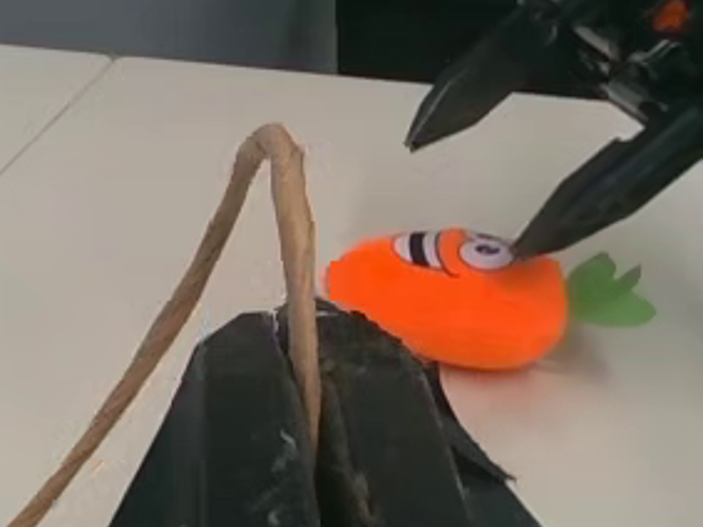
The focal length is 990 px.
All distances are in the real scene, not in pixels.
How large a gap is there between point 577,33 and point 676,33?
0.04 m

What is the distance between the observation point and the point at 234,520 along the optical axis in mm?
62

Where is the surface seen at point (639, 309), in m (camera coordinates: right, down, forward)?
(0.111, 0.018, 0.402)

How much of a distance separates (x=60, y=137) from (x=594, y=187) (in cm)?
31.0

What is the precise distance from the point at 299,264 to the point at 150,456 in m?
0.02

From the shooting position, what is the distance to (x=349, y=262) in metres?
0.38

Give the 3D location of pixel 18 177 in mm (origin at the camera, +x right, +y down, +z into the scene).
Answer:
(-172, -45, 492)

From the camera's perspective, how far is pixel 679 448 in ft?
1.18

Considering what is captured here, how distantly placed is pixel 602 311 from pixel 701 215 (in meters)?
0.13

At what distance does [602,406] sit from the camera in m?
0.37

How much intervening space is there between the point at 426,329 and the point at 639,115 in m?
0.11

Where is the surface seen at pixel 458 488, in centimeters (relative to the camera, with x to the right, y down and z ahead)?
(0.7, 1.5, 6.7)

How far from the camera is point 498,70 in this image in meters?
0.39

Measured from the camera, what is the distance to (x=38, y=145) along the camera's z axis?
0.53 metres

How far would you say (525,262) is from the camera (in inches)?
14.80

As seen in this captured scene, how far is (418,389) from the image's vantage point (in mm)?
75

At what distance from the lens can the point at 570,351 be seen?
399 mm

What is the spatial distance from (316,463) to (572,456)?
0.30 m
